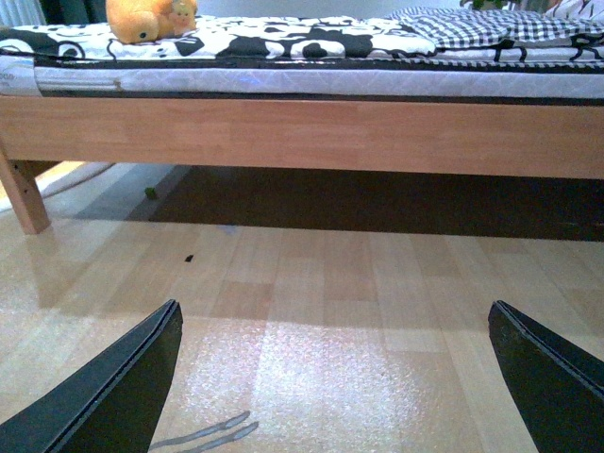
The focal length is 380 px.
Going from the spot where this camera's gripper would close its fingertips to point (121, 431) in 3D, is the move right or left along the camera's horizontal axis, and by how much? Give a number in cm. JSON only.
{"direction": "left", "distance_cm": 4.3}

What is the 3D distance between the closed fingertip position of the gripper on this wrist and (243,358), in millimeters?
697

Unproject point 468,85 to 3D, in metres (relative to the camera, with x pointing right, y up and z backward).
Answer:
(0.370, 0.324, -0.829)

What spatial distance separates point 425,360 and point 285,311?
12.42 inches

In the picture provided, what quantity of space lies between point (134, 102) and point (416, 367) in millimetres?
853

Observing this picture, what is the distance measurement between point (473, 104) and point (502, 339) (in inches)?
34.48

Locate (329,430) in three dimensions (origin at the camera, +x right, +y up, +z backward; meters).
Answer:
(0.046, -0.327, -0.610)

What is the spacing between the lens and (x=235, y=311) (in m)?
0.861

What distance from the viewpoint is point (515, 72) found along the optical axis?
2.726 feet

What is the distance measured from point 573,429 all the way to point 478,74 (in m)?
0.906

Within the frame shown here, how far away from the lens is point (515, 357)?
0.290 ft

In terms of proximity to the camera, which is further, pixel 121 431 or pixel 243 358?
pixel 243 358

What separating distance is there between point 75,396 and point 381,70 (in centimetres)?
88.9

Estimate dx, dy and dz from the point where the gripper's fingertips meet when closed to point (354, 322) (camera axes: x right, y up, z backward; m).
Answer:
(0.108, -0.181, -0.734)

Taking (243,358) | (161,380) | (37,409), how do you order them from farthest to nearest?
(243,358)
(161,380)
(37,409)

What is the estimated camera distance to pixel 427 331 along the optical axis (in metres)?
0.807

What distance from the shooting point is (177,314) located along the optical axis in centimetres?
9.8

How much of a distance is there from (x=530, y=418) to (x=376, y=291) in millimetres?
855

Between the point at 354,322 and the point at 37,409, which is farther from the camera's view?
the point at 354,322

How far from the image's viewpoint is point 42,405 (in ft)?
0.212

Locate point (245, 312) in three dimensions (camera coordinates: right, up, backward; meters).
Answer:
(-0.128, -0.188, -0.858)

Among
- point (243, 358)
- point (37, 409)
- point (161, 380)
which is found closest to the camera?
point (37, 409)

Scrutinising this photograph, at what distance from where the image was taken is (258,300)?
0.893 m

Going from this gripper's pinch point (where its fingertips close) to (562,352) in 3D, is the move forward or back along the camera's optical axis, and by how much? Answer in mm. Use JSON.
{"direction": "back", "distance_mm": 23}

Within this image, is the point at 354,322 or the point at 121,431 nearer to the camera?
the point at 121,431

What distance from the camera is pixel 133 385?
0.253 feet

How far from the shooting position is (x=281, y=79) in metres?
0.849
